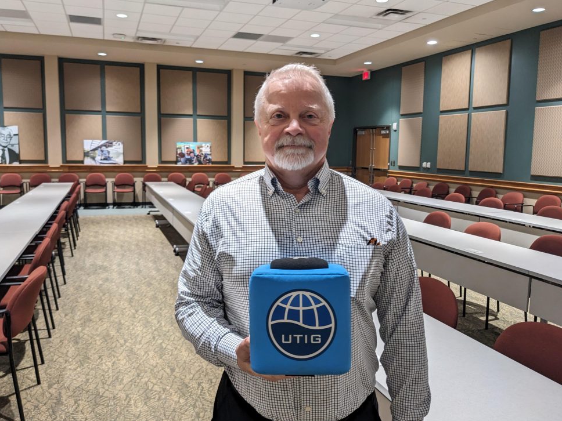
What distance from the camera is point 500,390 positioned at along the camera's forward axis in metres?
1.80

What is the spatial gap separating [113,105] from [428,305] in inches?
460

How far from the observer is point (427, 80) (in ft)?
37.2

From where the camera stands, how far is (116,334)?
421cm

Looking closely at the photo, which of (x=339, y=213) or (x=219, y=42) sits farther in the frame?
(x=219, y=42)

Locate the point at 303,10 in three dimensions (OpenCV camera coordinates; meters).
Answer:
(0.38, -3.30, 7.76)

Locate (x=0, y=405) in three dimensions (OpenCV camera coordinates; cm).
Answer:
(-181, 126, 301)

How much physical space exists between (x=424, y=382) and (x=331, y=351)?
20.2 inches

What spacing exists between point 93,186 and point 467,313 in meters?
10.1

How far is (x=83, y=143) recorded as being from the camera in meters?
12.4

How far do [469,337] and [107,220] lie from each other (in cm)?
929

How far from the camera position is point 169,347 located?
13.0ft

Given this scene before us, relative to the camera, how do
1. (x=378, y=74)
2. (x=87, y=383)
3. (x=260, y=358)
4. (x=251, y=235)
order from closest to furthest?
(x=260, y=358) → (x=251, y=235) → (x=87, y=383) → (x=378, y=74)

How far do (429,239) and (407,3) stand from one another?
4685 millimetres

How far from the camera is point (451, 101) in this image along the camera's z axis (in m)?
10.5

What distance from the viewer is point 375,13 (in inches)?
321

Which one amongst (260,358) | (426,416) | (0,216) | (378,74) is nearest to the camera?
(260,358)

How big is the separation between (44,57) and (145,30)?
391cm

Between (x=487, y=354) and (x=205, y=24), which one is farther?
(x=205, y=24)

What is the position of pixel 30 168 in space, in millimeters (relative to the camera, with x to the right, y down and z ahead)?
(-6371, -1070, 11888)

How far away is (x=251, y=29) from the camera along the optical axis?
31.1 feet

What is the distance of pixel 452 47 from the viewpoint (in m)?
10.3
